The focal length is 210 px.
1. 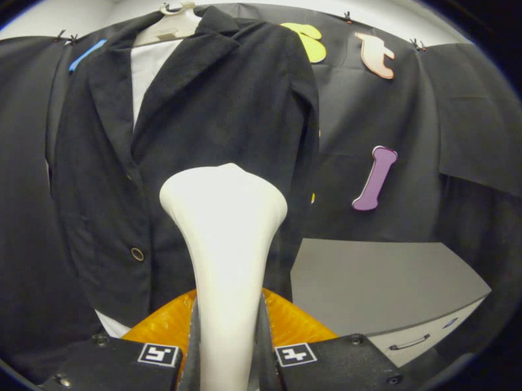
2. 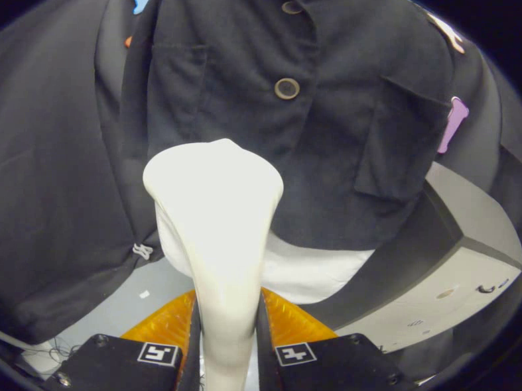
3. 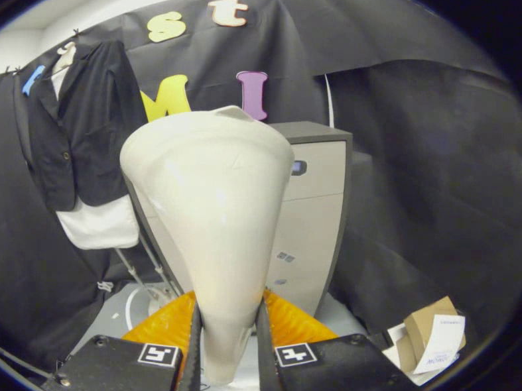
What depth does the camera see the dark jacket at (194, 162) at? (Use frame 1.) 0.237 metres
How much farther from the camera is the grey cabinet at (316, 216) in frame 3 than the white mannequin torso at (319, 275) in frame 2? 0.275 metres
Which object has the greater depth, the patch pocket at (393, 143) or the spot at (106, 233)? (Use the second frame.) the spot at (106, 233)
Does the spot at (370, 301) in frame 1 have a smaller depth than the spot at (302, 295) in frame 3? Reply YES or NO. YES
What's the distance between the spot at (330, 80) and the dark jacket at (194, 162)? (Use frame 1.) 0.702 metres
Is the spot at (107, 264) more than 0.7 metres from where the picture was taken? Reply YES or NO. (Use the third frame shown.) YES
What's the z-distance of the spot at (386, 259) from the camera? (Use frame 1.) 0.410 metres
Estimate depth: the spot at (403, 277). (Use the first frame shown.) 0.326 metres
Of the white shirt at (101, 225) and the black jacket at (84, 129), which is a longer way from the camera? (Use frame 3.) the white shirt
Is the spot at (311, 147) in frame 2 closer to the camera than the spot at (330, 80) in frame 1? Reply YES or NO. YES
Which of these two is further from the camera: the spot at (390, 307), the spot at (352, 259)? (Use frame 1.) the spot at (352, 259)
